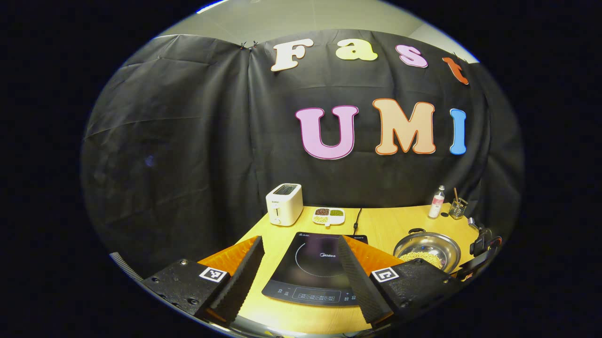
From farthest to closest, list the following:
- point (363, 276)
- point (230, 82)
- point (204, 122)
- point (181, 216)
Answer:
point (230, 82) → point (204, 122) → point (181, 216) → point (363, 276)

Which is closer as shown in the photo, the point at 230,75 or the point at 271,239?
the point at 271,239

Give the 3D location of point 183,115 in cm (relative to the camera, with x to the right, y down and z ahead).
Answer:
(-52.2, -28.6, 46.8)

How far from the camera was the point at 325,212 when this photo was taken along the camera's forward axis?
2.371 feet

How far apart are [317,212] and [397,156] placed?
1.690ft

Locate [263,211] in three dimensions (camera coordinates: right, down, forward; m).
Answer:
(-0.239, 0.281, 0.889)

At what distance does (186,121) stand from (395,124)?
3.142ft

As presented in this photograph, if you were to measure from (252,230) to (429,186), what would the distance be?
37.78 inches

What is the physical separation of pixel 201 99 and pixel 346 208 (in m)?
1.00

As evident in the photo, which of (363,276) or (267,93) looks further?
(267,93)

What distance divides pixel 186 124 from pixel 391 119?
933mm

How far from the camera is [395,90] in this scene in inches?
20.94

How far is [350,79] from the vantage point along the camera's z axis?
0.59m

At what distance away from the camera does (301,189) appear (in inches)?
29.71

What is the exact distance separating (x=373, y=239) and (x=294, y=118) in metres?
0.74

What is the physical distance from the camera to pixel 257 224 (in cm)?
65.7

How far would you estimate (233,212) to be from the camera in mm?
734

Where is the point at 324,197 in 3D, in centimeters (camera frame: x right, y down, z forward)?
(12.5, 15.8, 80.0)

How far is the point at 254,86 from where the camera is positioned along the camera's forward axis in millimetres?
729

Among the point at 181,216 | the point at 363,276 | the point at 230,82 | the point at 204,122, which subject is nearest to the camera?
the point at 363,276

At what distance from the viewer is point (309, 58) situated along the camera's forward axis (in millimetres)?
608

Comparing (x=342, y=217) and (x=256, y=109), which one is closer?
(x=342, y=217)

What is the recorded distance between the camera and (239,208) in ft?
2.52
